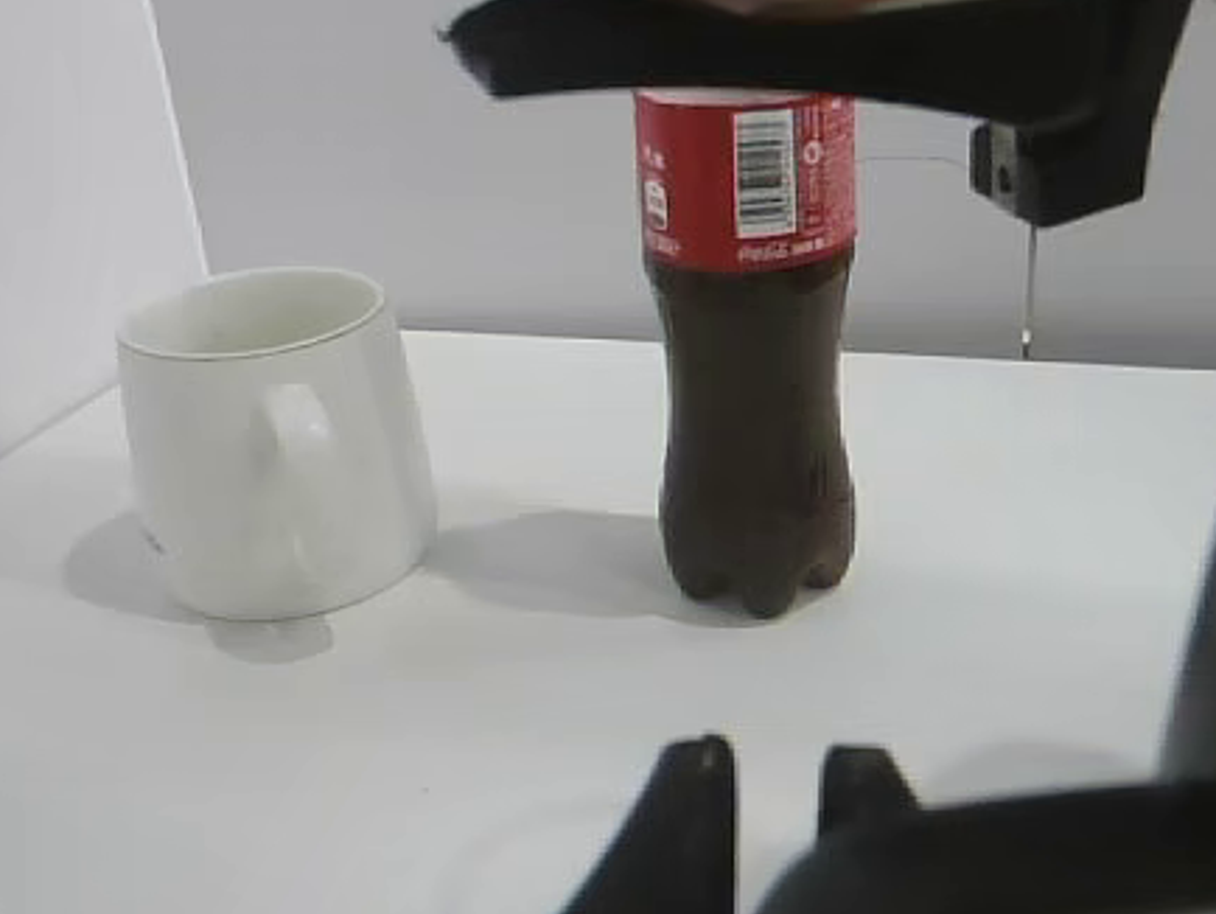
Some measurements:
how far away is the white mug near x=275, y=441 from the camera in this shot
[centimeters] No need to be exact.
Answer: 40
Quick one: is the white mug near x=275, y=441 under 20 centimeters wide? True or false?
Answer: True.
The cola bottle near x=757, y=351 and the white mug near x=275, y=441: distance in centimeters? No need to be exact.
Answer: 14
